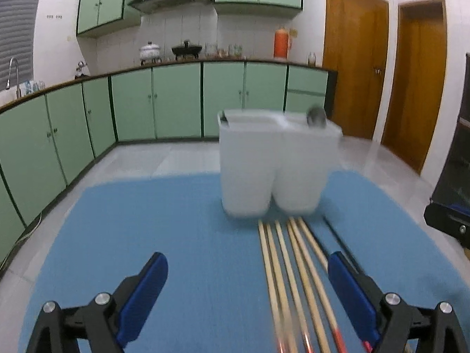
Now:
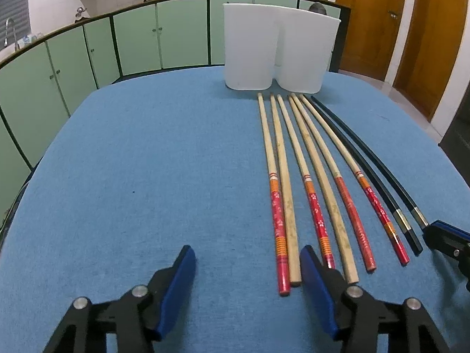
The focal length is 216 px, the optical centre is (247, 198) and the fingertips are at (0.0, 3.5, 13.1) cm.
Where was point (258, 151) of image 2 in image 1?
[263, 307]
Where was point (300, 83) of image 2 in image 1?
[298, 203]
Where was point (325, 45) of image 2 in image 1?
[325, 162]
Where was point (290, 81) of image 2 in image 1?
[288, 202]
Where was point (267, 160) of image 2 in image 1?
[274, 323]
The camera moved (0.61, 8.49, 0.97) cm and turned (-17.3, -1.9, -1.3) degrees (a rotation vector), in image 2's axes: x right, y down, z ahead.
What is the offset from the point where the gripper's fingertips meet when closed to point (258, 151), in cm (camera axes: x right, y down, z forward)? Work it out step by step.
Match in image 1: (263, 307)
Lens distortion: too large to triangulate
Estimated depth: about 18.5 cm
Right of the camera = (x - centre x) * depth / focal length = (258 - 247) * 18.5 / 216 = 0.9 cm
Down from the camera = (y - centre y) * depth / focal length = (151 - 198) * 18.5 / 216 = -4.0 cm
Offset = (right, down, depth) - fingertips = (0.9, -4.0, 18.5) - (0.0, 3.5, 13.1) = (0.9, -7.5, 5.4) cm
Between the fingers? no
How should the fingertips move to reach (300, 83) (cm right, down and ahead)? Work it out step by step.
Match in image 1: (298, 203)
Lens distortion: too large to triangulate
Estimated depth: about 26.6 cm
Right of the camera: about 7.4 cm
Down from the camera: about -16.2 cm
Offset = (right, down, depth) - fingertips = (7.4, -16.2, 26.6) - (0.0, 3.5, 13.1) = (7.4, -19.7, 13.5) cm
Between the fingers? no
